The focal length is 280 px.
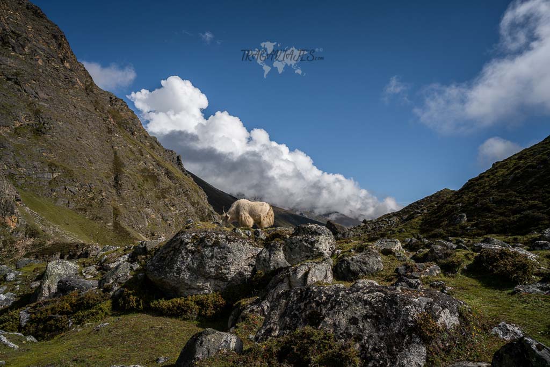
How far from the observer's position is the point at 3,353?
51.9ft

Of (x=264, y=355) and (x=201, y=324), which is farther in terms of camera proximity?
(x=201, y=324)

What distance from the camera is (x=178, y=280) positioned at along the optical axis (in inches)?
916

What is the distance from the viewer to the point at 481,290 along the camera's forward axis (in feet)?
58.1

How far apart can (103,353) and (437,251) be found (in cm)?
2574

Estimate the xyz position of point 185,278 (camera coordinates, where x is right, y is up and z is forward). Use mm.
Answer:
(-7451, -7876, 23250)

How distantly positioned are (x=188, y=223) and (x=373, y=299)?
31431mm

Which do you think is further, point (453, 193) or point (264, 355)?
point (453, 193)

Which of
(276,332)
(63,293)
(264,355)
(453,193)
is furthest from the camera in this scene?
(453,193)

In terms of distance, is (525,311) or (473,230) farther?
(473,230)

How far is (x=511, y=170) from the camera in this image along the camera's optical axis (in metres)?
59.1

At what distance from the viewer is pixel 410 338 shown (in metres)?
10.2

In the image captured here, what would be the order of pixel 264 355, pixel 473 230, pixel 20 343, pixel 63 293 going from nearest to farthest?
pixel 264 355
pixel 20 343
pixel 63 293
pixel 473 230

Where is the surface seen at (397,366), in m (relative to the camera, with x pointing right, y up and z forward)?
(4.21, -6.29, 9.61)

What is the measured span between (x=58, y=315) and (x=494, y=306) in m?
29.9

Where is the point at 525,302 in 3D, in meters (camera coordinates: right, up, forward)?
(13.22, -6.26, 14.72)

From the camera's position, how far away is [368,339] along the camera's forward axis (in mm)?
10688

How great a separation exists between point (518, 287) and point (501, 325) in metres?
7.73

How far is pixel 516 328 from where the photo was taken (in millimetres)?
11180

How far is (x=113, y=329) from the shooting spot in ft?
62.1

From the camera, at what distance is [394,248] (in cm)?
2900

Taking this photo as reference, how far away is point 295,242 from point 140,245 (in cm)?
2011

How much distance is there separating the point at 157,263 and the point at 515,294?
84.5 feet
